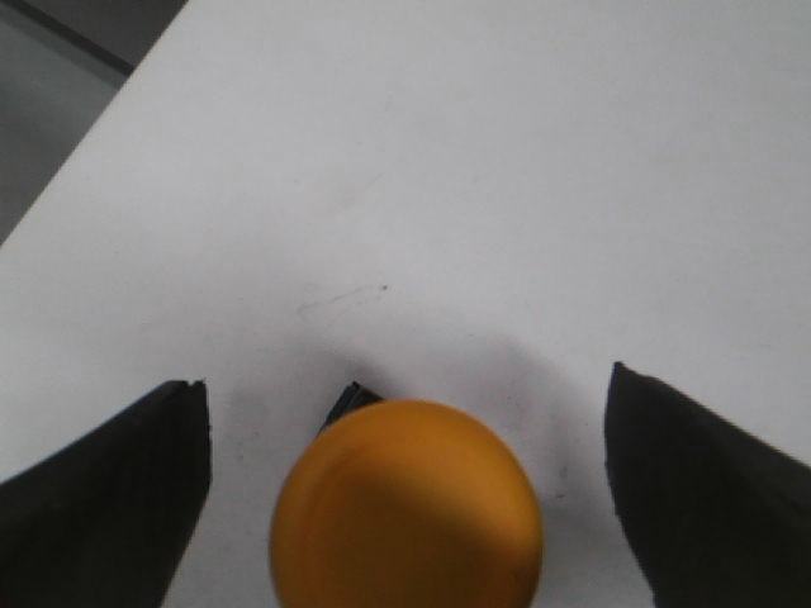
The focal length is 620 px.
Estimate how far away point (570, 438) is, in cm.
16.9
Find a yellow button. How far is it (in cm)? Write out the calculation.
Location: (407, 509)
Endpoints: (276, 504), (537, 504)
Size in pixels = 537 - 276 = 261 px
True size: about 3.8 cm
Depth = focal length * true size / size in pixels = 620 * 3.8 / 261 = 9.0 cm
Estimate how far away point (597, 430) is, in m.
0.170
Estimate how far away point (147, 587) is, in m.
0.091
